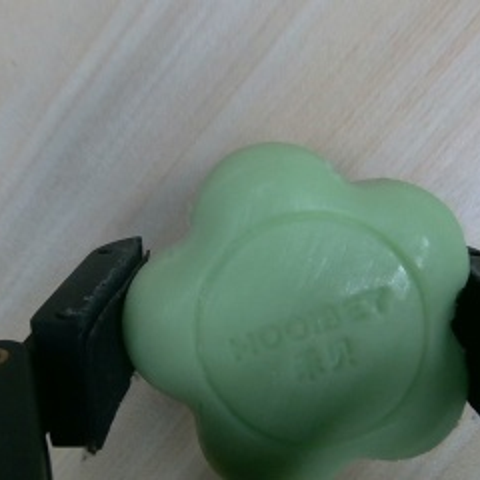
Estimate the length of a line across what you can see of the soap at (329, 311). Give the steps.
Physical span ≈ 5.9 cm
Endpoints: (125, 311), (453, 311)
Apparent span = 453 − 125 = 328 px
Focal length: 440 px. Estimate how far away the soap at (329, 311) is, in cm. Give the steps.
Distance = focal length × physical span ÷ apparent span = 440 × 5.9 ÷ 328 = 7.9 cm
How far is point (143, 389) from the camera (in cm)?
12.0
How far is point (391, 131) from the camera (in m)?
0.12
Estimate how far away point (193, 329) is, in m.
0.07
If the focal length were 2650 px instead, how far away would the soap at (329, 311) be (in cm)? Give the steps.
Distance = focal length × physical span ÷ apparent span = 2650 × 5.9 ÷ 328 = 47.7 cm
